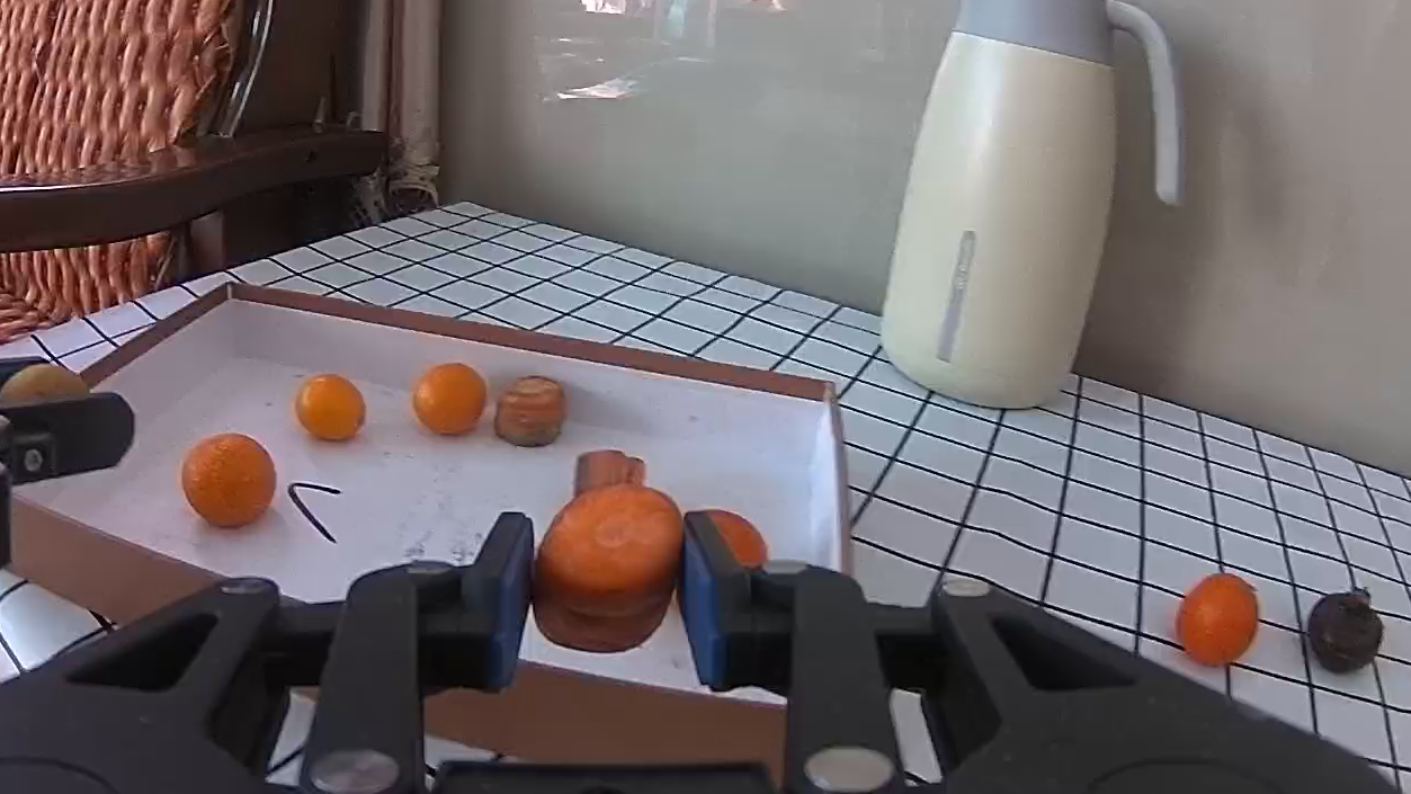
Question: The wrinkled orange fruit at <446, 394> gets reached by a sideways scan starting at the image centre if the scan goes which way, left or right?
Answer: left

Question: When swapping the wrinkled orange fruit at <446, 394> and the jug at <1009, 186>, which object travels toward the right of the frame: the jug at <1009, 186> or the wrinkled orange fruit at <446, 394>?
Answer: the wrinkled orange fruit

